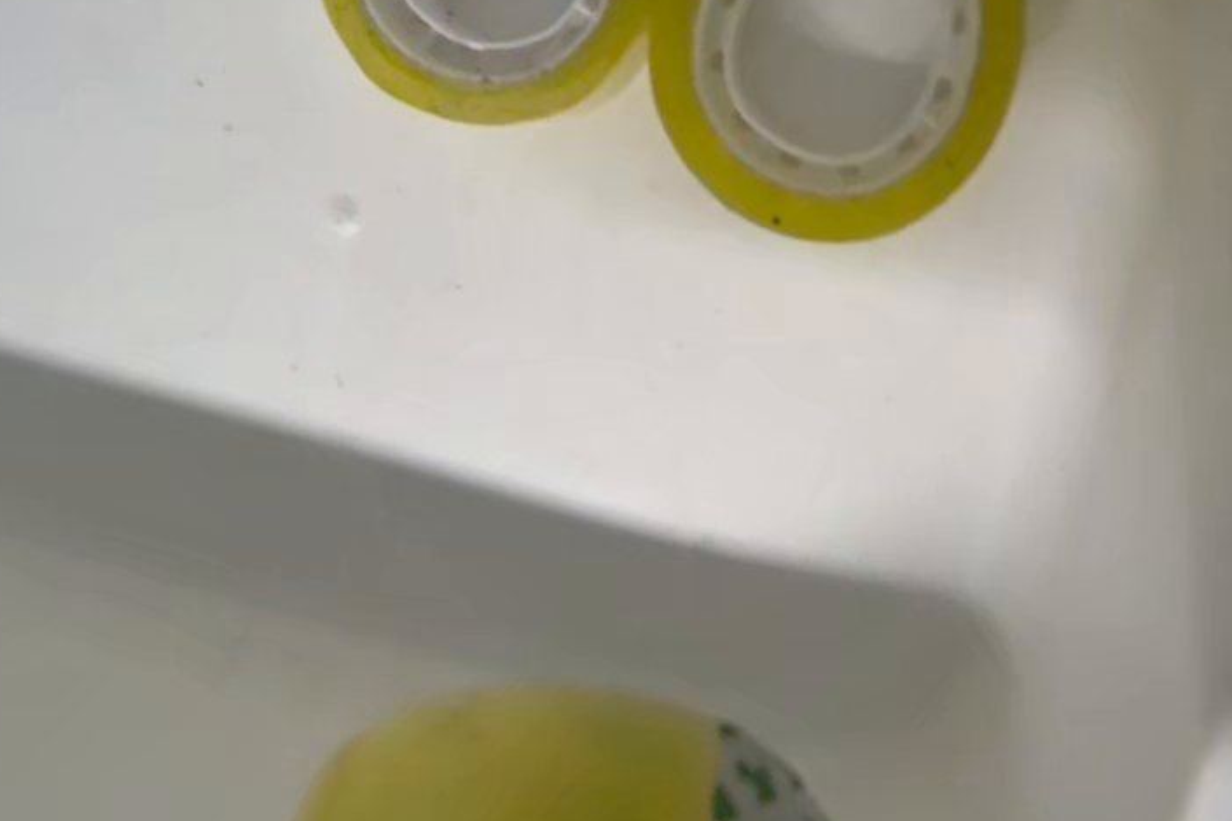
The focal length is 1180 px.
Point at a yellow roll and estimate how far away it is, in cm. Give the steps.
Pixel: (858, 168)
Edges: (654, 36), (1023, 36)
Size in the image = 1023 − 654 = 369 px
Actual size ≈ 4.6 cm
Distance from the camera = focal length × actual size / size in the image = 1180 × 4.6 / 369 = 14.7 cm
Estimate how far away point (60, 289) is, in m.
0.182
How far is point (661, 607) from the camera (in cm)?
18.4
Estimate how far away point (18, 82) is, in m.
0.174
